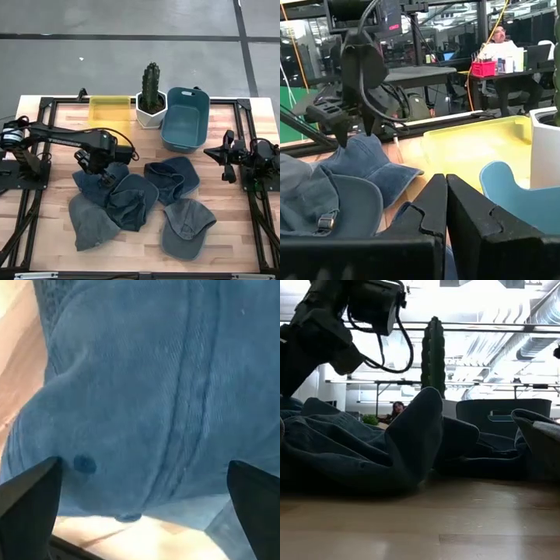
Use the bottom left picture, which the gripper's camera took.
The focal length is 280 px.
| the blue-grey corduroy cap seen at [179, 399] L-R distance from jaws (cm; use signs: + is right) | 0.8 |
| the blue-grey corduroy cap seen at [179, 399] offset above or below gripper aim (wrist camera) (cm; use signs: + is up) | 3.1 |
